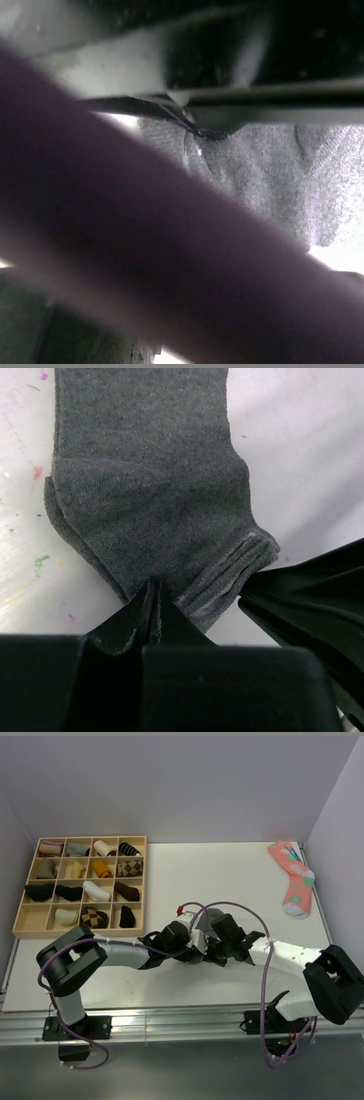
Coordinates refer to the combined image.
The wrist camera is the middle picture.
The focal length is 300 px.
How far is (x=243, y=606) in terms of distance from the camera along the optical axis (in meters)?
0.16

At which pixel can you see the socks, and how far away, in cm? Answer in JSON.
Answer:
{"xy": [146, 481], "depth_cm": 14.2}

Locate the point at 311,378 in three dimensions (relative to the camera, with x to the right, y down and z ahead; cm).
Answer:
(8.1, -10.7, 18.8)

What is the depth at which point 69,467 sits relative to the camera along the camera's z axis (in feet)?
0.42

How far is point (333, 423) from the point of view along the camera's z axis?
199 millimetres

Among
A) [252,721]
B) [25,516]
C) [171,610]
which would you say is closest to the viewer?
[252,721]

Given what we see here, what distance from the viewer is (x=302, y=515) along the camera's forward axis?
0.19 metres

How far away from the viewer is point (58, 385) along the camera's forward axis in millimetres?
127

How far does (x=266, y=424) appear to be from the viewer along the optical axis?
0.579 feet

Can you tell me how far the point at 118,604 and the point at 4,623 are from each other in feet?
0.17

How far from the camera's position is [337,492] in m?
0.21

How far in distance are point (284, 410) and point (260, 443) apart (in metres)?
0.03

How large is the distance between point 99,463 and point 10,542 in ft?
0.17

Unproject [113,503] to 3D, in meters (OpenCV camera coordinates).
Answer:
(-0.032, -0.022, 0.137)

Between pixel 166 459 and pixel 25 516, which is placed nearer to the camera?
pixel 25 516

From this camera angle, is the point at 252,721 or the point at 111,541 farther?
the point at 111,541

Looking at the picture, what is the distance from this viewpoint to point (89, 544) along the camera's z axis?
0.447 ft

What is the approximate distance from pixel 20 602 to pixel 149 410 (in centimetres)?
10.9
